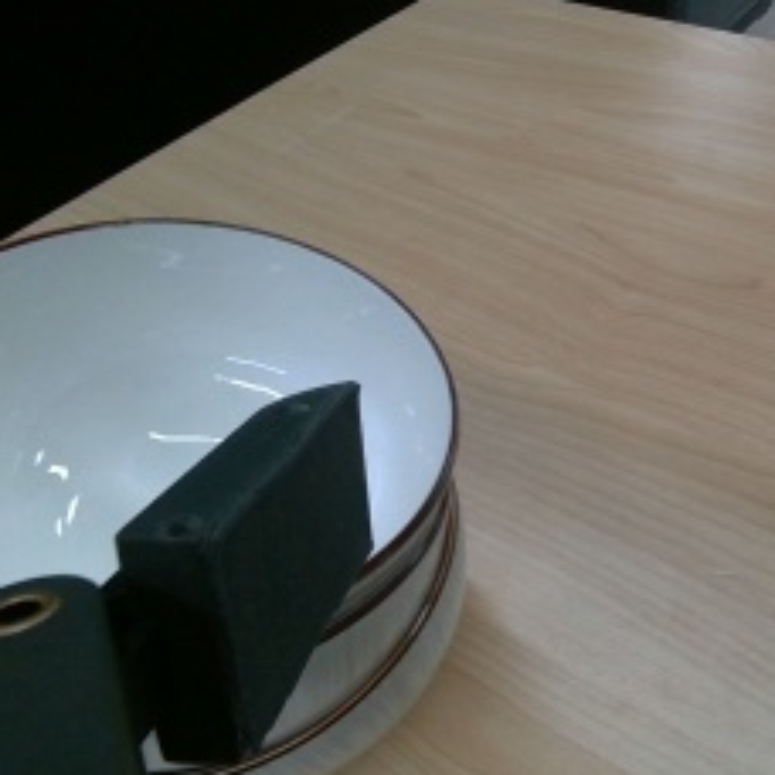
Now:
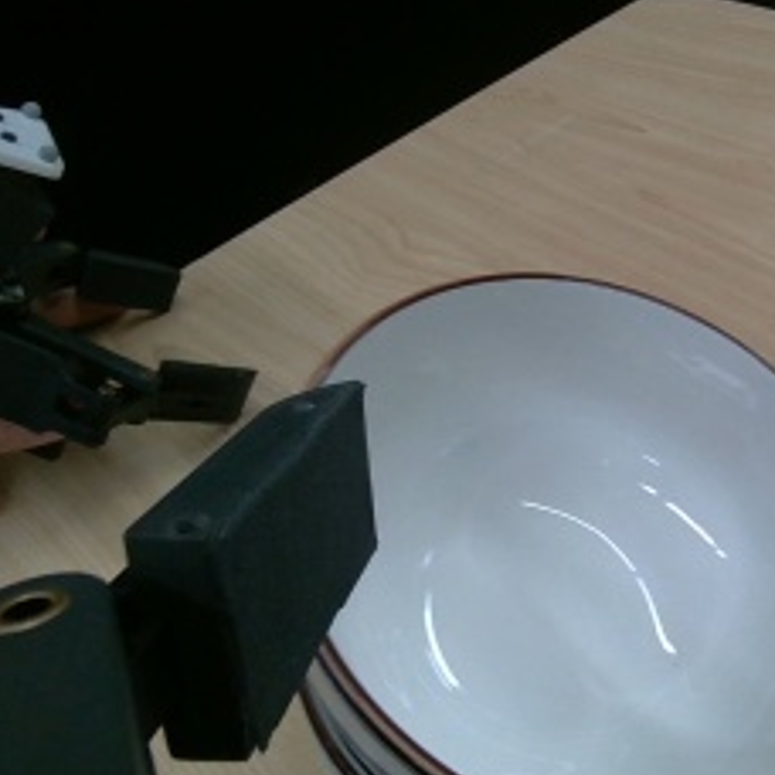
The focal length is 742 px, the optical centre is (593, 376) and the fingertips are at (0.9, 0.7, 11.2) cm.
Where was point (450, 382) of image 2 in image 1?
[68, 324]
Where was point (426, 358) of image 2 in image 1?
[38, 302]
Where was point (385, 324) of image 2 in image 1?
out of view
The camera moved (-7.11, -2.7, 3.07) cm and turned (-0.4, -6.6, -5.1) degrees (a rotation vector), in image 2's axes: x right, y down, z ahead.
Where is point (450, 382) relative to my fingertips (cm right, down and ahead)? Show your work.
In image 1: (68, 324)
Lens distortion: small
With the camera's turn undone = (68, 324) rotated by (0.4, 6.6, 5.1) degrees = (193, 283)
Shift in x = 193 - 450 = -257 px
Pixels from centre = 193 - 593 = -400 px
Depth = (focal length · move right - pixels from centre · move ahead) / shift = (742 · (-7.11) - (-400) · 3.07) / (-257) = (-5275.62 - (-1228)) / (-257) = -4047.62 / (-257) = 15.7 cm
Right of the camera = (x - centre x) · depth / focal length = (450 - 593) · 15.7 / 742 = -3.0 cm
Down from the camera = (y - centre y) · depth / focal length = (382 - 376) · 15.7 / 742 = 0.1 cm
Offset = (right, down, depth) - fingertips = (-3.0, 0.1, 15.7) - (0.9, 0.7, 11.2) = (-3.9, -0.6, 4.5) cm
Between the fingers? no
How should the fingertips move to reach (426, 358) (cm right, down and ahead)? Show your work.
In image 1: (38, 302)
Lens distortion: small
With the camera's turn undone = (38, 302) rotated by (0.4, 6.6, 5.1) degrees = (169, 260)
Shift in x = 169 - 426 = -257 px
Pixels from centre = 169 - 593 = -424 px
Depth = (focal length · move right - pixels from centre · move ahead) / shift = (742 · (-7.11) - (-424) · 3.07) / (-257) = (-5275.62 - (-1301.68)) / (-257) = -3973.94 / (-257) = 15.5 cm
Right of the camera = (x - centre x) · depth / focal length = (426 - 593) · 15.5 / 742 = -3.5 cm
Down from the camera = (y - centre y) · depth / focal length = (358 - 376) · 15.5 / 742 = -0.4 cm
Offset = (right, down, depth) - fingertips = (-3.5, -0.4, 15.5) - (0.9, 0.7, 11.2) = (-4.4, -1.1, 4.3) cm
Between the fingers? no
